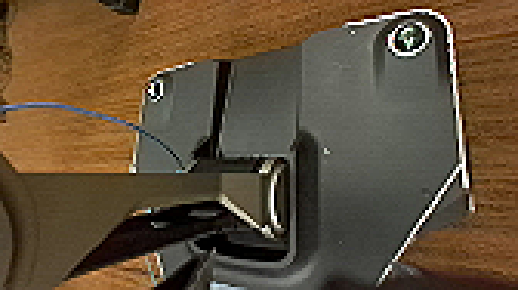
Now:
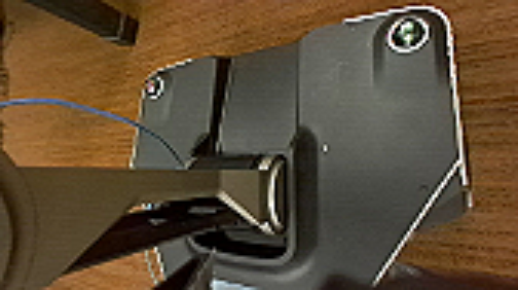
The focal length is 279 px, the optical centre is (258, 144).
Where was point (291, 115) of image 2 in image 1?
[291, 119]
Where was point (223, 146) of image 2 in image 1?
[223, 149]
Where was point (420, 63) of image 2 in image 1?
[421, 66]
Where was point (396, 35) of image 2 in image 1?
[397, 38]
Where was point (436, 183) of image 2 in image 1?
[436, 189]
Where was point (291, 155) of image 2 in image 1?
[292, 158]
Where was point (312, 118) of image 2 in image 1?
[313, 122]
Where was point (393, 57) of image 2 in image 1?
[393, 60]
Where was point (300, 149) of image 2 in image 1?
[301, 152]
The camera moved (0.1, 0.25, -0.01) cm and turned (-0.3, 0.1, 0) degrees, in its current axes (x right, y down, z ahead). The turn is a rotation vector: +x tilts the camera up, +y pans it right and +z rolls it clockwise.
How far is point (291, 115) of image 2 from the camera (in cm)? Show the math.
Match in image 1: (291, 119)
Lens distortion: small
With the camera's turn undone = (291, 119) rotated by (0.3, -0.1, 0) degrees = (291, 118)
Parallax in y = 118 - 115 = 3 px, too small to triangulate
Depth ≈ 52.6 cm
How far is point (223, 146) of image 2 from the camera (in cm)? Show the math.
Match in image 1: (223, 149)
Lens distortion: small
With the camera's turn undone = (223, 149) rotated by (0.3, -0.1, 0) degrees = (223, 148)
Parallax in y = 148 - 146 = 2 px, too small to triangulate
Depth ≈ 58.3 cm
